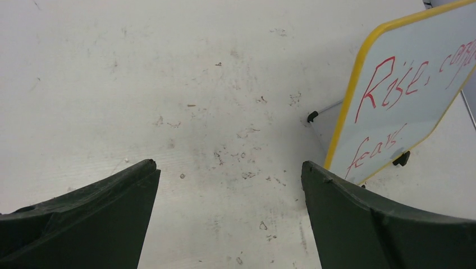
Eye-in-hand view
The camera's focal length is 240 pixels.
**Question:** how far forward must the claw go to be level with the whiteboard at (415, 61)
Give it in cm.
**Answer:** 15.5 cm

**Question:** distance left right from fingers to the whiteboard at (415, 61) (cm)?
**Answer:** right: 20.2 cm

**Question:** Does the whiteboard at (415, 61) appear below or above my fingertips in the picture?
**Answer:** above

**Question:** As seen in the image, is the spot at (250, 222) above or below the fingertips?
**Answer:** below

